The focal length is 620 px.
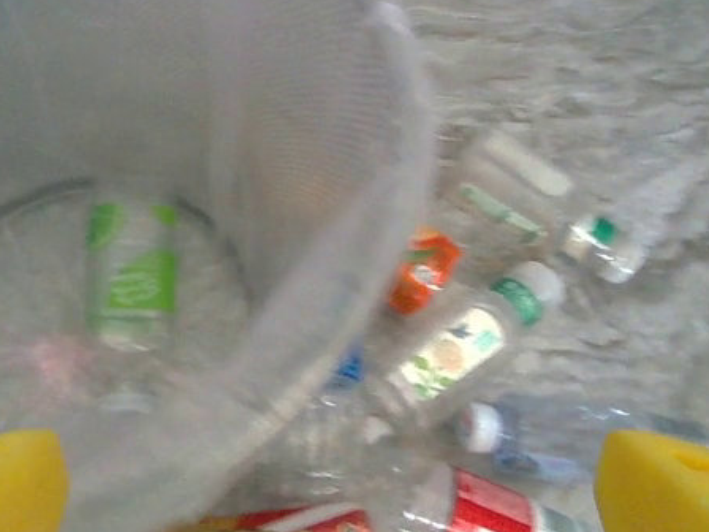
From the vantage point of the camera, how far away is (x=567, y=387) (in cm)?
49.3

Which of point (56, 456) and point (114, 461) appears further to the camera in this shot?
point (114, 461)

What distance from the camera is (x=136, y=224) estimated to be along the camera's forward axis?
1.284 feet

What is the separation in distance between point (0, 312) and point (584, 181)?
0.488 metres

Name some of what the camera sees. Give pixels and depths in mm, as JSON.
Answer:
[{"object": "green label", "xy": [132, 277], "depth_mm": 379}]

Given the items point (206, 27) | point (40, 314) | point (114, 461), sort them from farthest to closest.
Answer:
point (40, 314)
point (206, 27)
point (114, 461)

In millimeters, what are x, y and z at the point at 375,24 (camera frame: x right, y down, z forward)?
(7, -82, 206)

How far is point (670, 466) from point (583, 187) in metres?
0.526

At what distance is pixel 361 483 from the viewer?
0.428 metres

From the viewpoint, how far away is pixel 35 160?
387mm

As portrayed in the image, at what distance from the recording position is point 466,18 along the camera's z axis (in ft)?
2.005

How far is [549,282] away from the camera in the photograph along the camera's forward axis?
46.8cm

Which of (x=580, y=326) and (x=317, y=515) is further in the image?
(x=580, y=326)

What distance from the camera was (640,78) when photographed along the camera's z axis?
0.639 m

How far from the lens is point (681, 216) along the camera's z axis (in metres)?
0.584

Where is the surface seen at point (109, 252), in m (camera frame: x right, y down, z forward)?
(-0.153, -0.008, 0.381)

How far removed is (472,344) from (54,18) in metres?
0.312

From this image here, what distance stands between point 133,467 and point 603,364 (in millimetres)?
444
